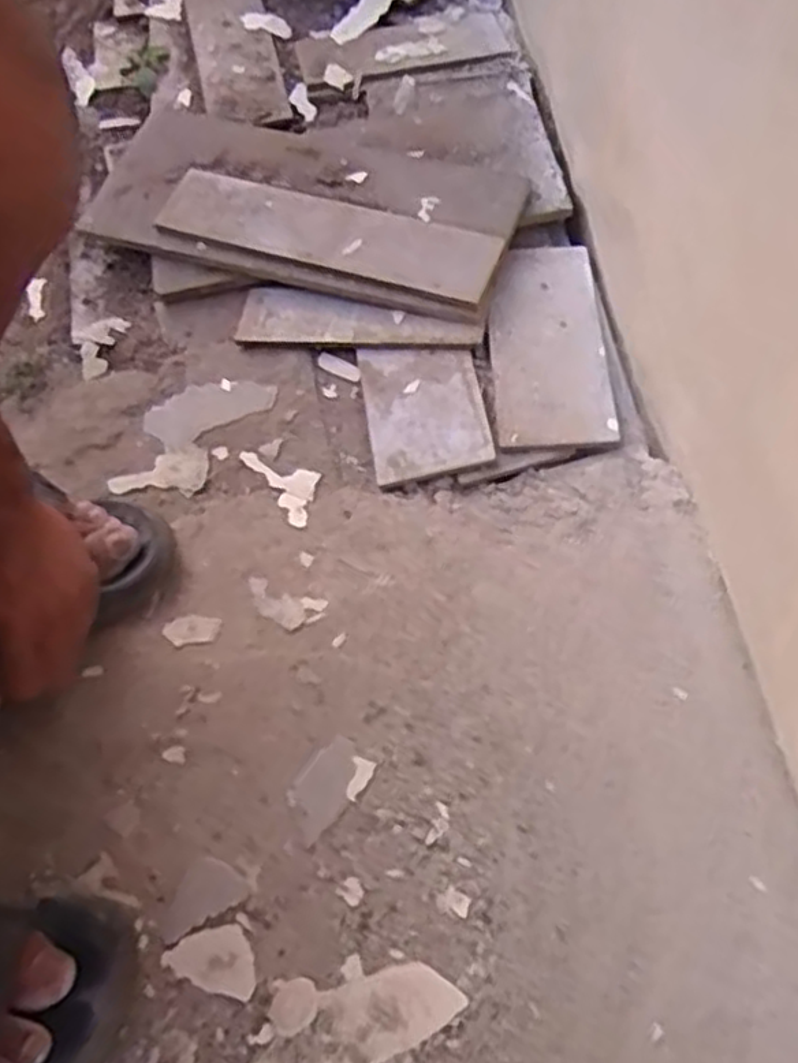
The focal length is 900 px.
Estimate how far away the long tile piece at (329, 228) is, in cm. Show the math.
Opposite edges: (165, 202), (492, 276)
Actual size ≈ 27.0 cm
Size in pixels = √((492 − 165)² + (276 − 202)²) = 335 px
Distance from the camera = focal length × actual size / size in pixels = 900 × 27.0 / 335 = 72.5 cm
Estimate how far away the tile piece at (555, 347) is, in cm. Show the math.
Opposite edges: (543, 247), (558, 448)
Actual size ≈ 15.4 cm
Size in pixels = √((558 − 543)² + (448 − 247)²) = 202 px
Distance from the camera = focal length × actual size / size in pixels = 900 × 15.4 / 202 = 68.6 cm
